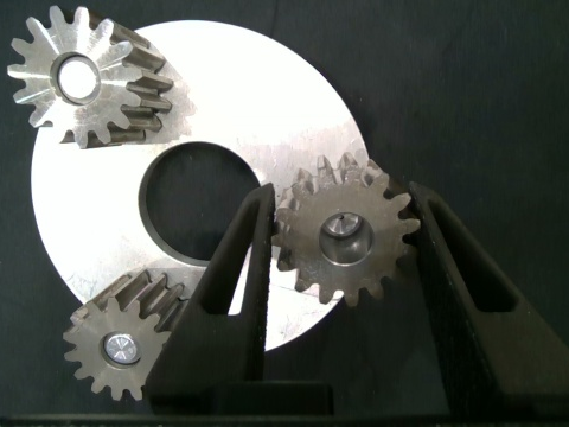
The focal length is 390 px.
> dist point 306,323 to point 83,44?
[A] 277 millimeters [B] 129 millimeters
[B] 129 millimeters
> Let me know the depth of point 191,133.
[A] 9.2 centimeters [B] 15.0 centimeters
[B] 15.0 centimeters
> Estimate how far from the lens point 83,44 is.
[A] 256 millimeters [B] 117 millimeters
[B] 117 millimeters
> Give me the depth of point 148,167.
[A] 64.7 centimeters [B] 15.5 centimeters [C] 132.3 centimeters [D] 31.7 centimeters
[B] 15.5 centimeters
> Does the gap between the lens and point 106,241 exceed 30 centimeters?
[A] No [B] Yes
[A] No
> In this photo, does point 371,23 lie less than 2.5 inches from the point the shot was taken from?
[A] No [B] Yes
[A] No
